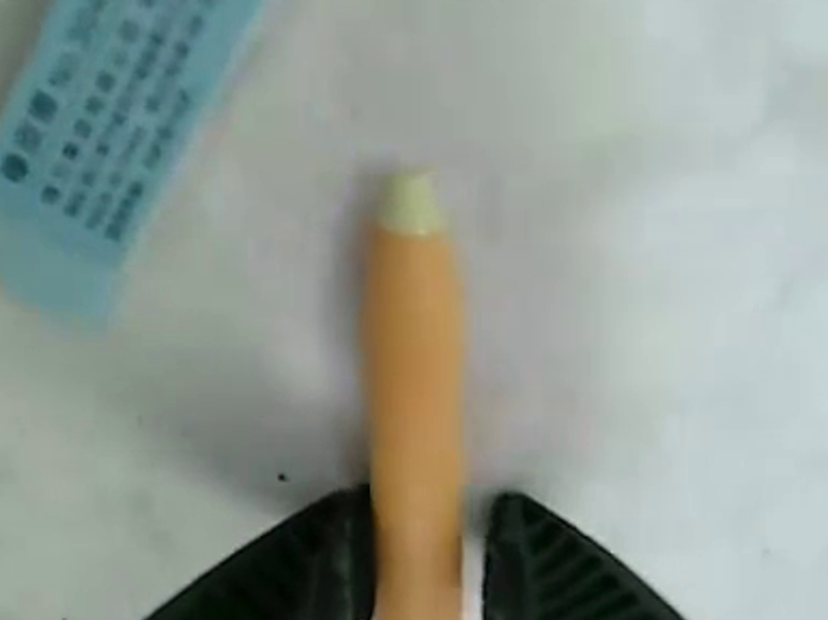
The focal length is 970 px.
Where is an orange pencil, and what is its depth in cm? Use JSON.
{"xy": [416, 360], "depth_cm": 11.7}
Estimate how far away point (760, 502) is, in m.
0.124
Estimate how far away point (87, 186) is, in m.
0.105
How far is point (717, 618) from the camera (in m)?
0.133
